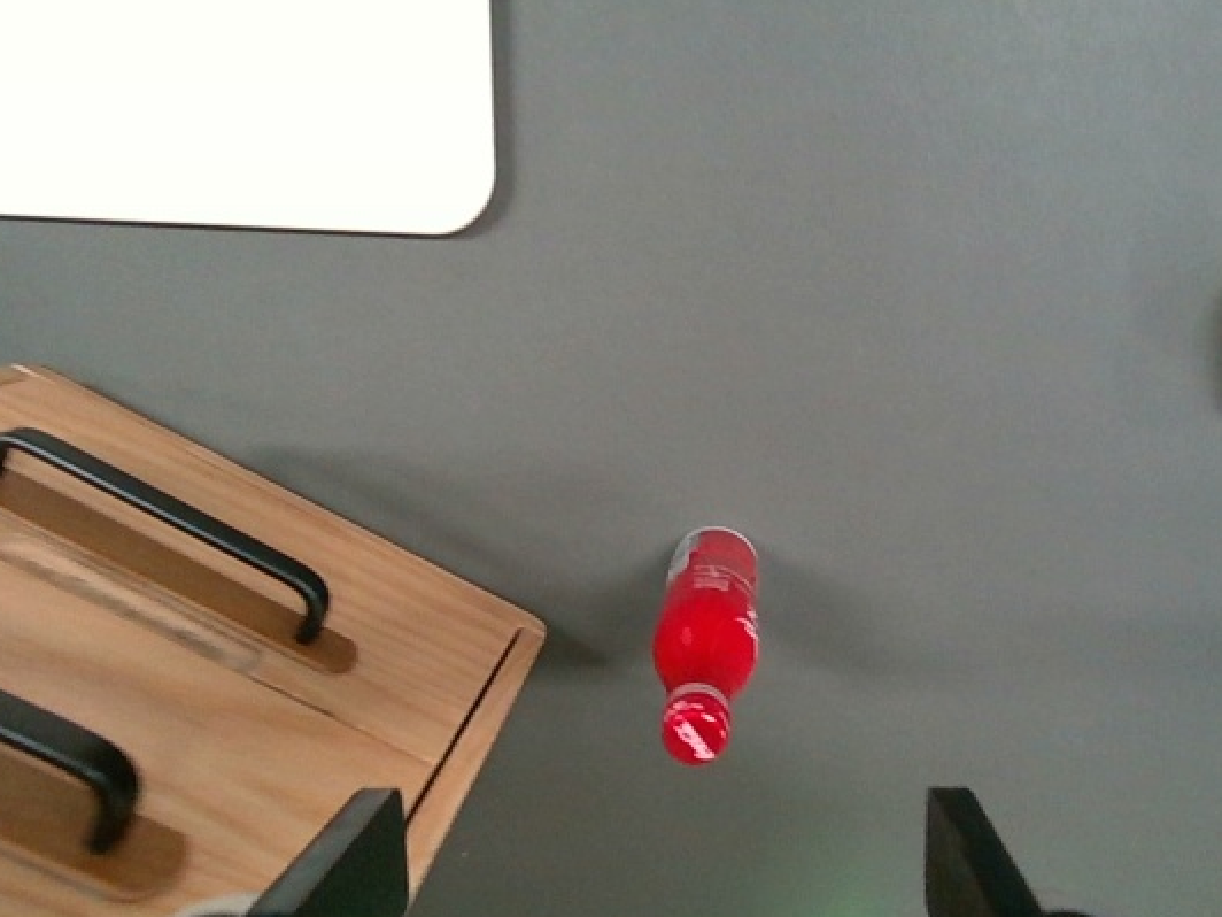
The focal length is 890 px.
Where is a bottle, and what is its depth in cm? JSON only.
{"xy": [708, 614], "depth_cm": 42.4}
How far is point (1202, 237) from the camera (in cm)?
46.7
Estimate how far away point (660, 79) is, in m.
0.450
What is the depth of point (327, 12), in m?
0.442
